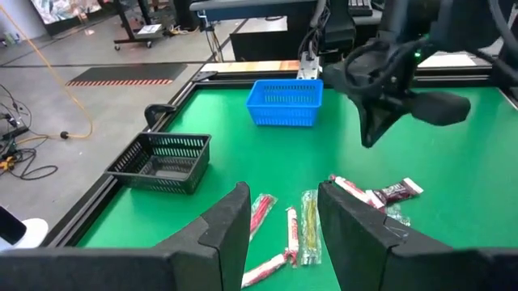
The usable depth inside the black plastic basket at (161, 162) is 4.8 cm.
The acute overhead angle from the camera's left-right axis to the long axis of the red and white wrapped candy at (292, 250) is 86°.
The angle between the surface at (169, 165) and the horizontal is 1°.
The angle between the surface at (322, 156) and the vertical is 90°.
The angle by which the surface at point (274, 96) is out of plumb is 20°.
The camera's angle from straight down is 50°.
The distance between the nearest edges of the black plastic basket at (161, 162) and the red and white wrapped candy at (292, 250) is 15.2 cm.
